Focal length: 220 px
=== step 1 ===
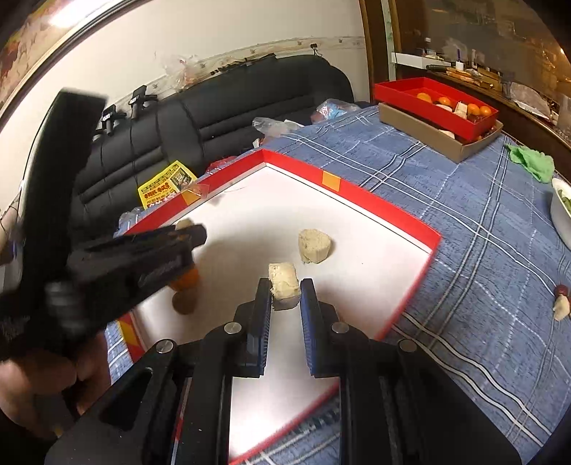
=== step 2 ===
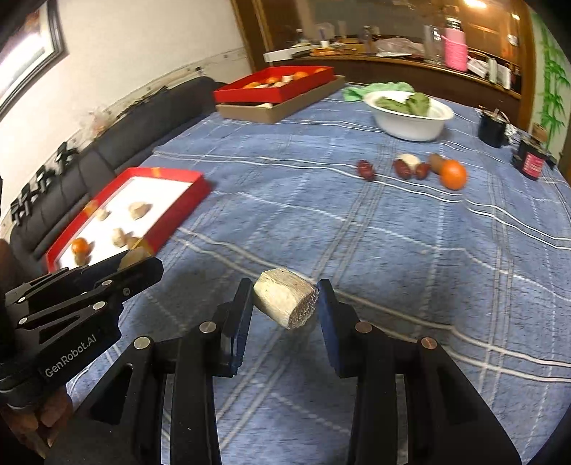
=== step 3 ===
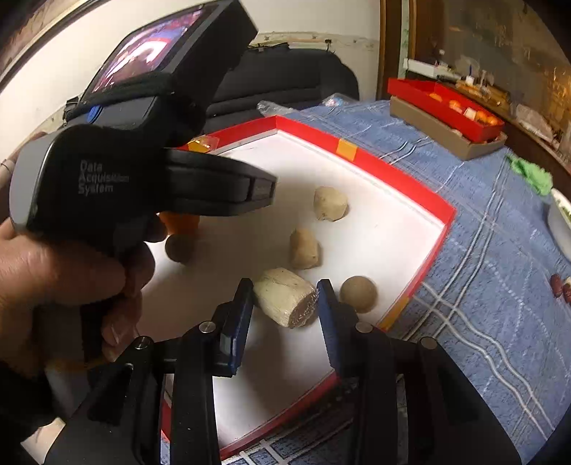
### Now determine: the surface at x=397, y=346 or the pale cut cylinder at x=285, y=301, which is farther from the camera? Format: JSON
{"estimate": "pale cut cylinder at x=285, y=301"}

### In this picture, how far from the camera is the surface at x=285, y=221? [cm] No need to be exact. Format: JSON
{"estimate_cm": 18}

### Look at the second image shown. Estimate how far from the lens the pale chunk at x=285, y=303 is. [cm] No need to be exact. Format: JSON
{"estimate_cm": 11}

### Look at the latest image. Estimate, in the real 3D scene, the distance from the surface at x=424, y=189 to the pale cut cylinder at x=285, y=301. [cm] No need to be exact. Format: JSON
{"estimate_cm": 17}

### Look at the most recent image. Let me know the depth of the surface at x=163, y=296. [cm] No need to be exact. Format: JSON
{"estimate_cm": 13}

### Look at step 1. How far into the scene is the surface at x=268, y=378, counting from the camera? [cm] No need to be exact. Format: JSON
{"estimate_cm": 13}

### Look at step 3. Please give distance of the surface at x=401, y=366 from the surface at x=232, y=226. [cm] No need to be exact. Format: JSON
{"estimate_cm": 15}

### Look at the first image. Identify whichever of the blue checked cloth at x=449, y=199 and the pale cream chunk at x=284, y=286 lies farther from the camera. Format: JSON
{"estimate": "blue checked cloth"}

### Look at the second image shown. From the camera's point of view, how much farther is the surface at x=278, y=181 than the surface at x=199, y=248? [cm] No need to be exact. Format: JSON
{"estimate_cm": 5}

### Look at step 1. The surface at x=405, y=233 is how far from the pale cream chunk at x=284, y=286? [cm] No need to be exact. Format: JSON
{"estimate_cm": 15}

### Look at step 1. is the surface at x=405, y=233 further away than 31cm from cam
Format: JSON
{"estimate": false}

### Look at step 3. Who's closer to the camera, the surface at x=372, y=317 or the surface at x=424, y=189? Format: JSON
{"estimate": "surface at x=372, y=317"}

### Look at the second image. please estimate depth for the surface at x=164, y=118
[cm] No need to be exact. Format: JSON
{"estimate_cm": 101}

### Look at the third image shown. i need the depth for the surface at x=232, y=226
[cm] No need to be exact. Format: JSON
{"estimate_cm": 18}

